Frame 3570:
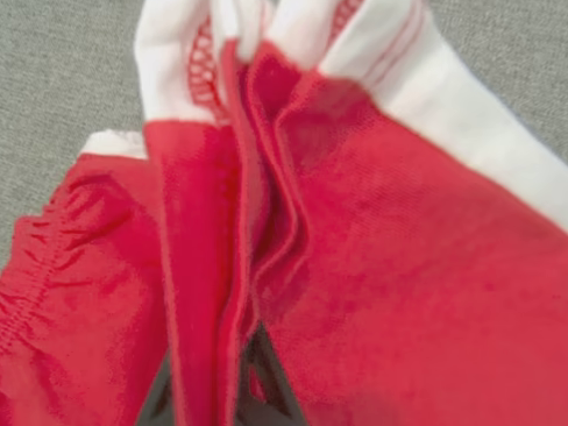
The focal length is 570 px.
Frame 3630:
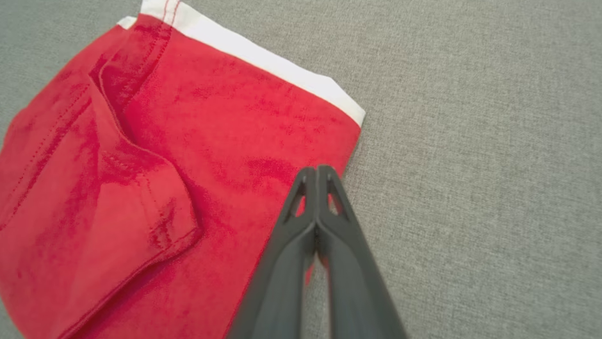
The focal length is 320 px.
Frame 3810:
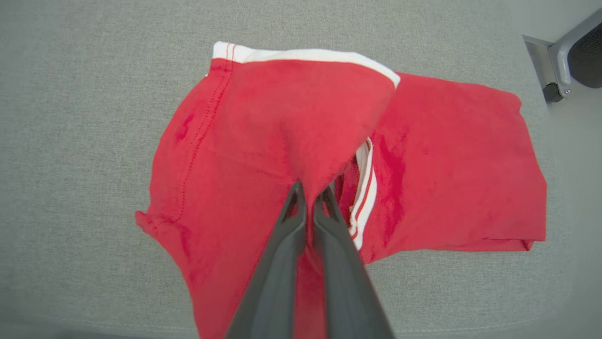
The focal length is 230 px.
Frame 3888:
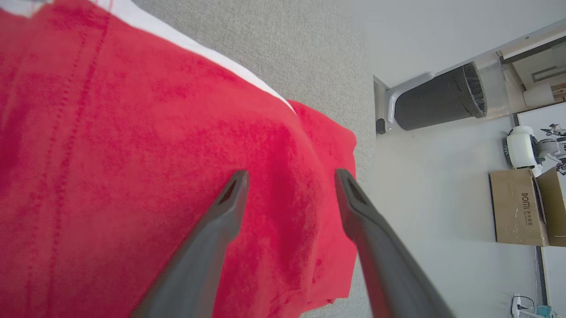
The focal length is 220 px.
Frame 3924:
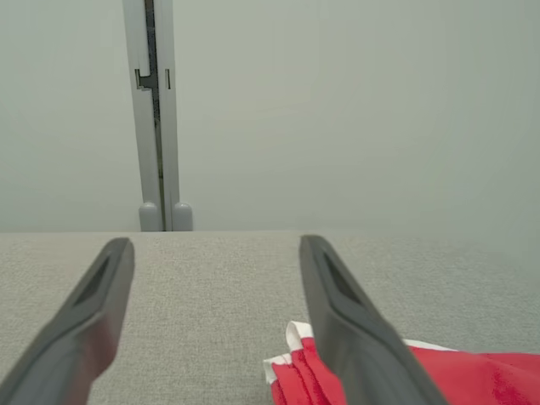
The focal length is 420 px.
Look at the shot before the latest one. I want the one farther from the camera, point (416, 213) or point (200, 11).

point (416, 213)

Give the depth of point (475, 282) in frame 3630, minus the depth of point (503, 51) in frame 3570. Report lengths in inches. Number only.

-1.9

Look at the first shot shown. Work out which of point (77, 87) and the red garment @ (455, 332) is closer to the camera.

red garment @ (455, 332)

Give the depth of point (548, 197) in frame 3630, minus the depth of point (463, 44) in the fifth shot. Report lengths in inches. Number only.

-23.9

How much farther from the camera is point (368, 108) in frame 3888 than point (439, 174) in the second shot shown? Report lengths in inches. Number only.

4.6

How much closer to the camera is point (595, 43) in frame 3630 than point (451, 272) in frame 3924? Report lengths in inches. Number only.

9.9

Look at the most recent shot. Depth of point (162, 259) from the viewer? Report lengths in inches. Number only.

16.7

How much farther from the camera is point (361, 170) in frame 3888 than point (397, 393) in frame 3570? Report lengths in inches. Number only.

4.4

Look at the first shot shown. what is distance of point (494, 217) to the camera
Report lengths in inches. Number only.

6.4

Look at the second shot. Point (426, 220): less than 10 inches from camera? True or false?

true

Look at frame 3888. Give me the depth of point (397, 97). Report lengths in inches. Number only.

35.7

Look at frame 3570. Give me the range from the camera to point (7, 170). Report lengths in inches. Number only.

7.9

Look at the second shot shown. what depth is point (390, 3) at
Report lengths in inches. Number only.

9.3

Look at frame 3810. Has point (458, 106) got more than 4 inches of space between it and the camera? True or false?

true

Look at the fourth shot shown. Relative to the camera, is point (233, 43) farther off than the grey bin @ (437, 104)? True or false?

false

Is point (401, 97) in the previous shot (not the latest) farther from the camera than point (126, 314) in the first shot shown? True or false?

true

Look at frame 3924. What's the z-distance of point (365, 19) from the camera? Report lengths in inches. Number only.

29.1

